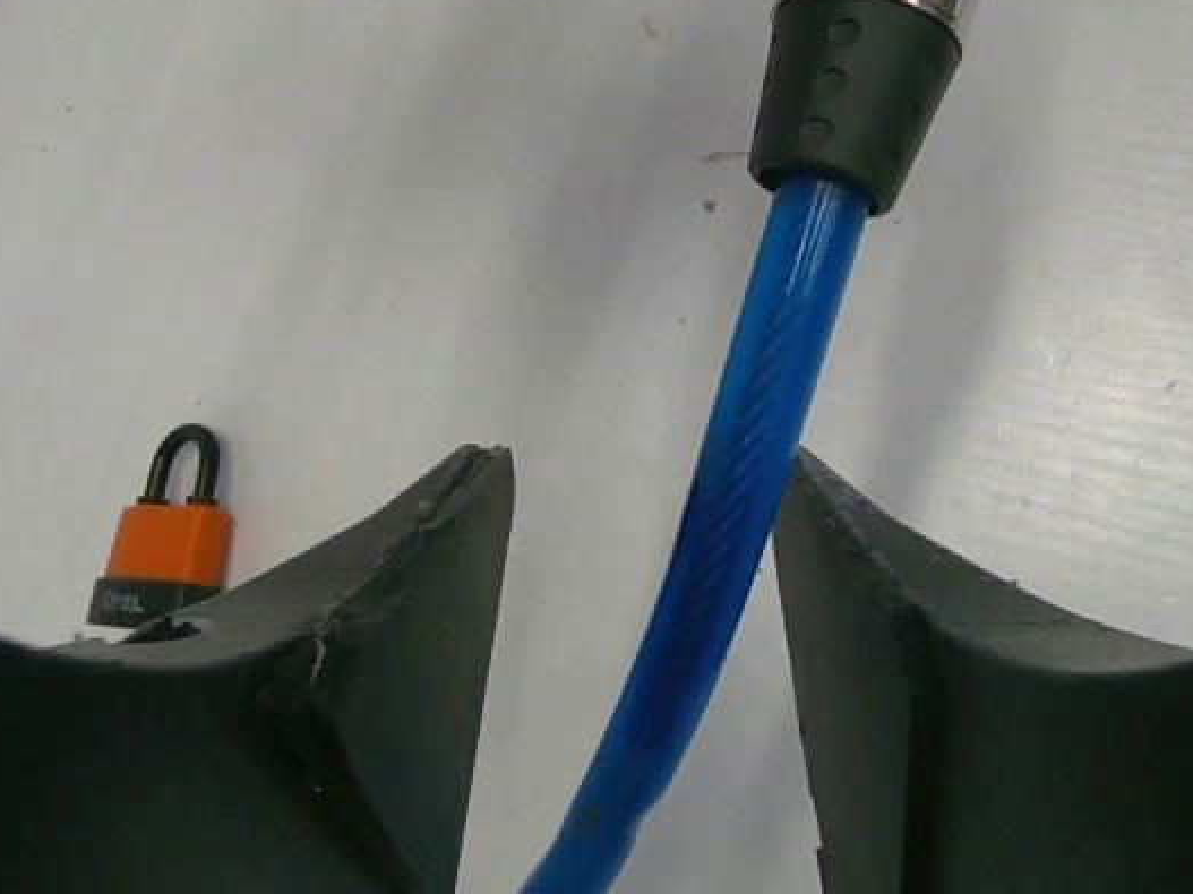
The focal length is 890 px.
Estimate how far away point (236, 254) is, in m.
0.35
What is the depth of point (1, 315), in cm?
40.3
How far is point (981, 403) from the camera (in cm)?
22.0
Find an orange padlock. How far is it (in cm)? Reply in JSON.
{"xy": [170, 548], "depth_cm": 29.5}
